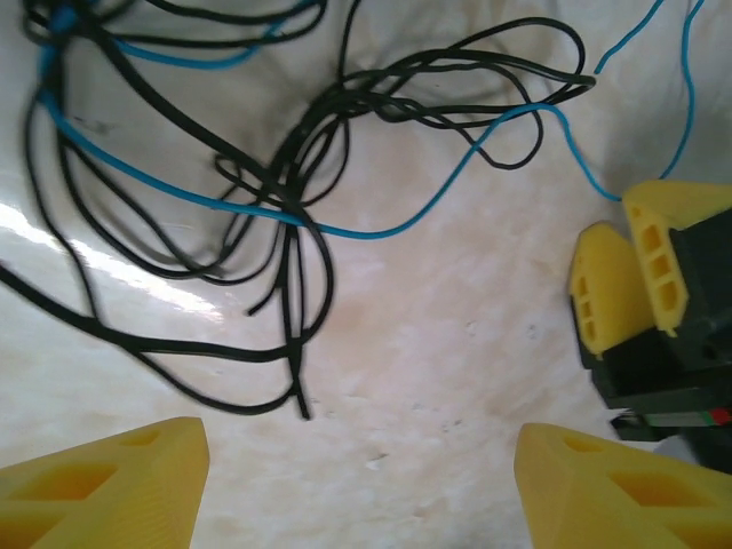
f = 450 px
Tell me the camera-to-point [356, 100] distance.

Around 13.0 centimeters.

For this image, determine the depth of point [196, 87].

11.3 centimeters or so.

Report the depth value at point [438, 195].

I'd say 16.5 centimeters.

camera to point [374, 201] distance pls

About 15.7 centimeters.

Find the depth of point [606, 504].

Close to 6.3 centimeters.

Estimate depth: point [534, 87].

It's about 16.2 centimeters away.

